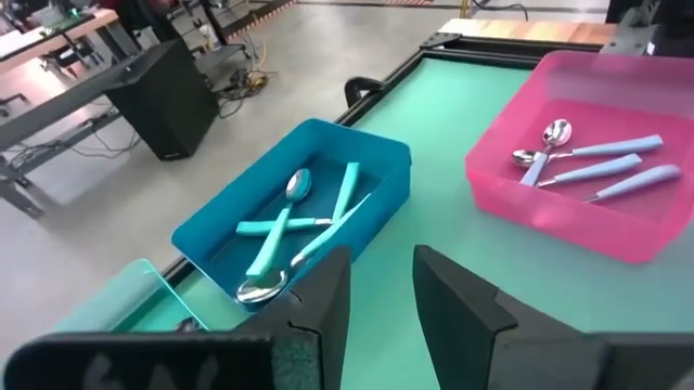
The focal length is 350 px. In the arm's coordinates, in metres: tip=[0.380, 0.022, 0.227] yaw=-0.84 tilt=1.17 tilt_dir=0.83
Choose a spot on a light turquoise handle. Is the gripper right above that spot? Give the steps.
Light turquoise handle: pixel (350, 178)
Spot straight below the gripper: below the image
Gap right in the image: about -0.060 m
Gap up in the image: about 0.298 m
Image right, in the arm's axes = (cos(yaw), sin(yaw)) = (cos(-0.84), sin(-0.84)) = (0.667, -0.745)
Image up, in the arm's axes = (-sin(yaw), cos(yaw)) = (0.745, 0.667)
Move = gap right * image right + gap up * image up = -0.060 * (0.667, -0.745) + 0.298 * (0.745, 0.667) = (0.182, 0.243) m
Goal = tip + move = (0.380, 0.022) + (0.182, 0.243) = (0.562, 0.265) m
Distance to move = sqrt(0.182^2 + 0.243^2) = 0.304 m
Lined up (within 0.02 m)? 0.304 >= 0.02, so no
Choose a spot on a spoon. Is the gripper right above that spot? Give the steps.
Spoon: pixel (557, 131)
Spot straight below the gripper: below the image
Gap right in the image: about 0.205 m
Gap up in the image: about 0.302 m
Image right, in the arm's axes = (cos(yaw), sin(yaw)) = (cos(-0.84), sin(-0.84)) = (0.667, -0.745)
Image up, in the arm's axes = (-sin(yaw), cos(yaw)) = (0.745, 0.667)
Move = gap right * image right + gap up * image up = 0.205 * (0.667, -0.745) + 0.302 * (0.745, 0.667) = (0.362, 0.049) m
Goal = tip + move = (0.380, 0.022) + (0.362, 0.049) = (0.742, 0.071) m
Distance to move = sqrt(0.362^2 + 0.049^2) = 0.365 m
Lined up (within 0.02 m)? 0.365 >= 0.02, so no
